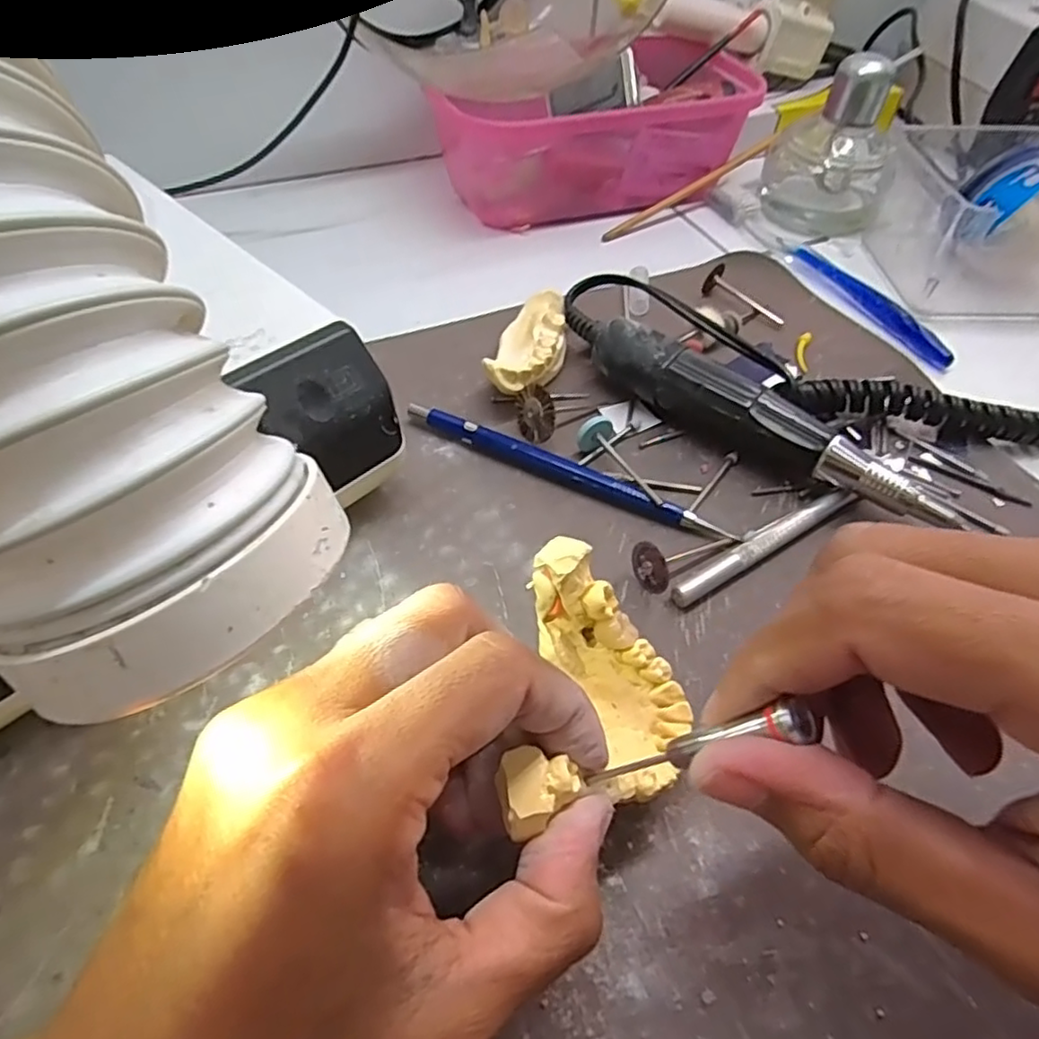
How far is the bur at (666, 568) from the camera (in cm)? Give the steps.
Edge pixels: (632, 547), (732, 545)
Physical size across the view ~ 3.6 cm
Apparent size = sqrt((732 - 632)**2 + (547 - 545)**2) = 100 px
Focal length ~ 650 px
Distance = focal length * physical size / apparent size = 650 * 3.6 / 100 = 23.4 cm
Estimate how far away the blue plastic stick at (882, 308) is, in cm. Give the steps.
Edge pixels: (797, 247), (951, 365)
Physical size across the view ~ 10.3 cm
Apparent size = sqrt((951 - 797)**2 + (365 - 247)**2) = 194 px
Distance = focal length * physical size / apparent size = 650 * 10.3 / 194 = 34.5 cm
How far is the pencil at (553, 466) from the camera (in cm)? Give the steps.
Edge pixels: (409, 409), (739, 543)
Physical size across the view ~ 14.3 cm
Apparent size = sqrt((739 - 409)**2 + (543 - 409)**2) = 356 px
Distance = focal length * physical size / apparent size = 650 * 14.3 / 356 = 26.1 cm
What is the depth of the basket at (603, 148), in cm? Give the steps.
Edge pixels: (446, 171), (767, 88)
Physical size across the view ~ 20.7 cm
Apparent size = sqrt((767 - 446)**2 + (171 - 88)**2) = 332 px
Distance = focal length * physical size / apparent size = 650 * 20.7 / 332 = 40.5 cm
